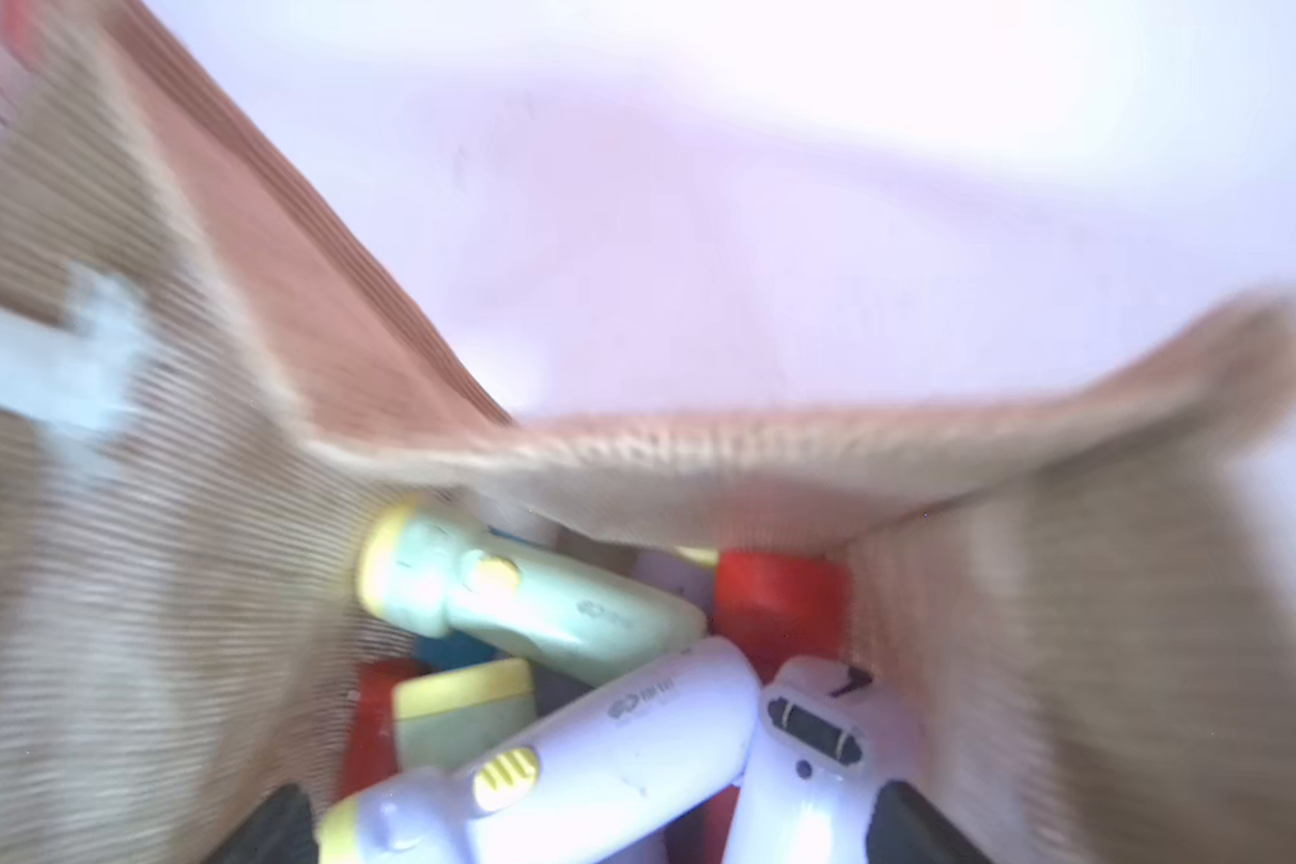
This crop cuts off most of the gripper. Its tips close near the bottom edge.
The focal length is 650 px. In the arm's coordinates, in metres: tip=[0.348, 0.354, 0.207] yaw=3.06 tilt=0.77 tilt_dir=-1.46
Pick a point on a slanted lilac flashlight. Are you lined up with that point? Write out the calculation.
Slanted lilac flashlight: at (597, 777)
Spot straight below the gripper: (656, 747)
Error right in the picture ≈ -0.015 m
Error up in the picture ≈ -0.007 m
Picture right, in the arm's axes = (cos(yaw), sin(yaw)) = (cos(3.06), sin(3.06)) = (-0.997, 0.082)
Picture up, in the arm's axes = (-sin(yaw), cos(yaw)) = (-0.082, -0.997)
Move = error right * picture right + error up * picture up = -0.015 * (-0.997, 0.082) + (-0.007) * (-0.082, -0.997) = (0.016, 0.006) m
New position = tip + move = (0.348, 0.354) + (0.016, 0.006) = (0.364, 0.360) m
Distance to move = sqrt(0.016^2 + 0.006^2) = 0.017 m
Lined up (within 0.02 m)? 0.017 < 0.02, so yes
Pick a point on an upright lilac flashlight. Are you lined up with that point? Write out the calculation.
Upright lilac flashlight: at (797, 837)
Spot straight below the gripper: (656, 747)
Error right in the picture ≈ 0.034 m
Error up in the picture ≈ -0.015 m
Picture right, in the arm's axes = (cos(yaw), sin(yaw)) = (cos(3.06), sin(3.06)) = (-0.997, 0.082)
Picture up, in the arm's axes = (-sin(yaw), cos(yaw)) = (-0.082, -0.997)
Move = error right * picture right + error up * picture up = 0.034 * (-0.997, 0.082) + (-0.015) * (-0.082, -0.997) = (-0.033, 0.018) m
New position = tip + move = (0.348, 0.354) + (-0.033, 0.018) = (0.315, 0.372) m
Distance to move = sqrt((-0.033)^2 + 0.018^2) = 0.038 m
Lined up (within 0.02 m)? 0.038 >= 0.02, so no
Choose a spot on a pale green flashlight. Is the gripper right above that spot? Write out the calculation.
Pale green flashlight: at (546, 605)
Spot straight below the gripper: (656, 747)
Error right in the picture ≈ -0.039 m
Error up in the picture ≈ 0.037 m
Picture right, in the arm's axes = (cos(yaw), sin(yaw)) = (cos(3.06), sin(3.06)) = (-0.997, 0.082)
Picture up, in the arm's axes = (-sin(yaw), cos(yaw)) = (-0.082, -0.997)
Move = error right * picture right + error up * picture up = -0.039 * (-0.997, 0.082) + 0.037 * (-0.082, -0.997) = (0.036, -0.040) m
New position = tip + move = (0.348, 0.354) + (0.036, -0.040) = (0.384, 0.314) m
Distance to move = sqrt(0.036^2 + (-0.040)^2) = 0.054 m
Lined up (within 0.02 m)? 0.054 >= 0.02, so no
